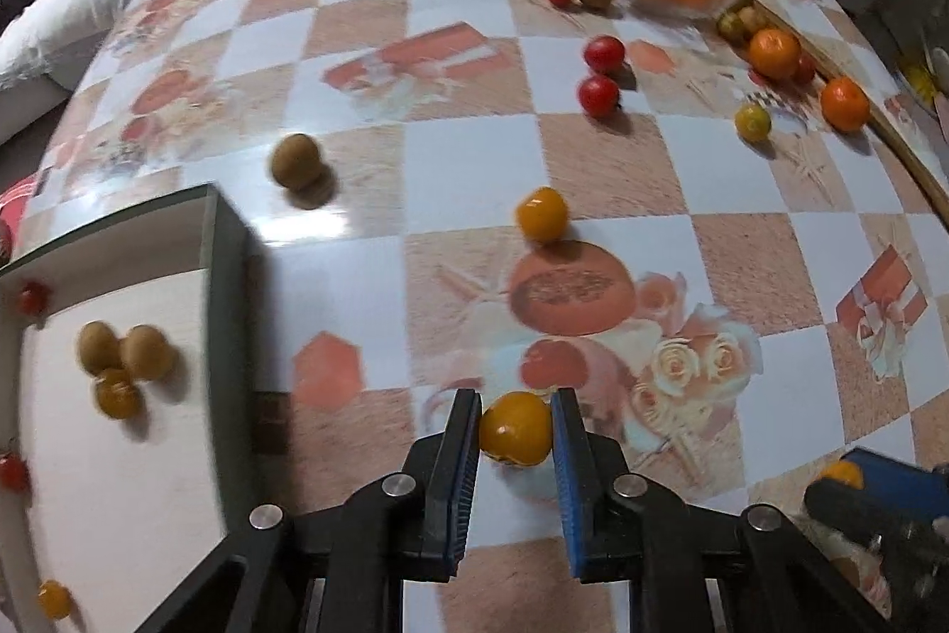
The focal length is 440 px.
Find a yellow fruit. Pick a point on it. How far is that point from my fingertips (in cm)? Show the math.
Where the fingertips would meet: at (515, 402), depth ≈ 13.1 cm
Yellow fruit: at (542, 214), depth ≈ 17.1 cm
Ahead = object depth - fingertip depth = 17.1 - 13.1 = 4.0 cm
Right of the fingertips ≈ 1.1 cm
Down from the fingertips ≈ -6.4 cm
Straight-line distance = √(ahead² + right² + down²) = √(4.0² + 1.1² + (-6.4)²) = 7.6 cm
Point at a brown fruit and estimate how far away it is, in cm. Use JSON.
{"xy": [296, 162], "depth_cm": 17.1}
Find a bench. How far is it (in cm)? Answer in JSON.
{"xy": [385, 38], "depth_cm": 22.5}
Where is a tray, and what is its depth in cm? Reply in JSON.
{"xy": [227, 258], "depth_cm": 15.2}
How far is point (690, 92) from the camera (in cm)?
22.9
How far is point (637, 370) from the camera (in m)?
0.170
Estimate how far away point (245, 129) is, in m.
0.197
